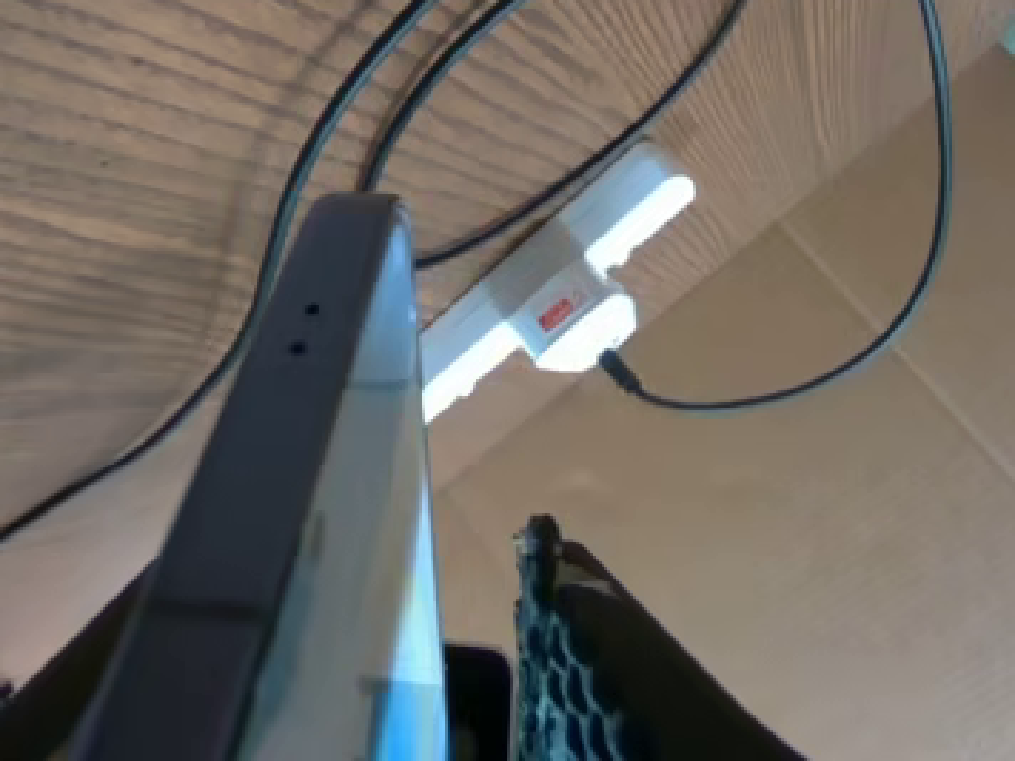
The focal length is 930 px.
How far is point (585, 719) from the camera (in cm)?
7.1
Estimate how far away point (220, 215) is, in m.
0.27
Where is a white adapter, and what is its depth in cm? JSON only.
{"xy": [548, 306], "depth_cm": 41.8}
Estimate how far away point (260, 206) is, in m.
0.28
